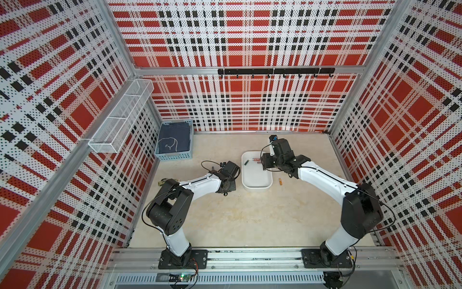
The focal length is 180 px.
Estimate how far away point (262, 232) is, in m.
0.818
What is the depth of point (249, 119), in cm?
123.0
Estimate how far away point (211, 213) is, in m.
0.883
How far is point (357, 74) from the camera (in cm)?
95.2
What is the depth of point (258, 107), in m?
1.139
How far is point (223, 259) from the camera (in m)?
0.761
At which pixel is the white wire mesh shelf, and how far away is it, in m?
(110, 138), 0.694 m
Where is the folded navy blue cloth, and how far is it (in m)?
(174, 137), 1.098 m
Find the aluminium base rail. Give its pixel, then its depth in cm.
(227, 269), 74.3 cm
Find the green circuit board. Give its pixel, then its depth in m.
(174, 278), 0.733 m
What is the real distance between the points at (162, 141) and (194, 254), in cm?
65.7
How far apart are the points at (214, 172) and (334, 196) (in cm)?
42.6
